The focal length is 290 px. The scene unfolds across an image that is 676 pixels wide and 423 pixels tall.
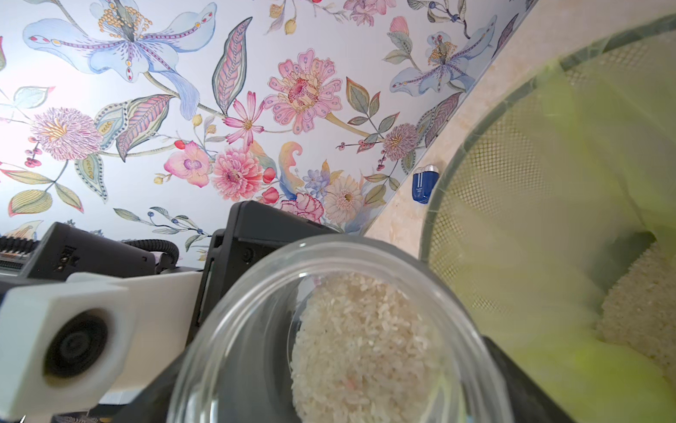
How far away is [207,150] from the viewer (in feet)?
1.897

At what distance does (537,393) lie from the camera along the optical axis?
0.072 metres

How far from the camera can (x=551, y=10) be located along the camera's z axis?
473mm

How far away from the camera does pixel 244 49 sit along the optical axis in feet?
1.607

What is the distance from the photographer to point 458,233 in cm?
23.2

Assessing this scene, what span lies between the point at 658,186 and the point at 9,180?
2.892ft

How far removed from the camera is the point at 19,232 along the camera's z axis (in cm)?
58.2

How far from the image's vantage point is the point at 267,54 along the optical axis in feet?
1.653

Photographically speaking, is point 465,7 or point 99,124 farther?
point 465,7

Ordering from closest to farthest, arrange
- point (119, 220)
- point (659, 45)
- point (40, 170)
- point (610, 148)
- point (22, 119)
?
point (659, 45) < point (610, 148) < point (22, 119) < point (40, 170) < point (119, 220)

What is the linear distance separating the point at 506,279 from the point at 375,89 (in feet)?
1.485

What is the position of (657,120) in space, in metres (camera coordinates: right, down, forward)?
(0.189, -0.050, 0.168)

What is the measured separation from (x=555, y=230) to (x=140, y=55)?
1.994ft

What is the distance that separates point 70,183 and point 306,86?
484mm

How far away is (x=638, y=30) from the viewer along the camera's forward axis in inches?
5.72

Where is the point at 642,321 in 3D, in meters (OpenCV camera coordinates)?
(0.299, 0.100, 0.289)

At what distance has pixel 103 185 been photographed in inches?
22.27

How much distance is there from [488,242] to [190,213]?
0.616m

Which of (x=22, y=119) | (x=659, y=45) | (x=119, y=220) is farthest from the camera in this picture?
(x=119, y=220)

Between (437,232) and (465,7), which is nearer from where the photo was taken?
(437,232)

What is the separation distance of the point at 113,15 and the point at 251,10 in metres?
0.203

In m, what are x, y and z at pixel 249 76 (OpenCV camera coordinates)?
(-0.161, -0.231, 0.517)

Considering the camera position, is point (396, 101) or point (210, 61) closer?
point (210, 61)
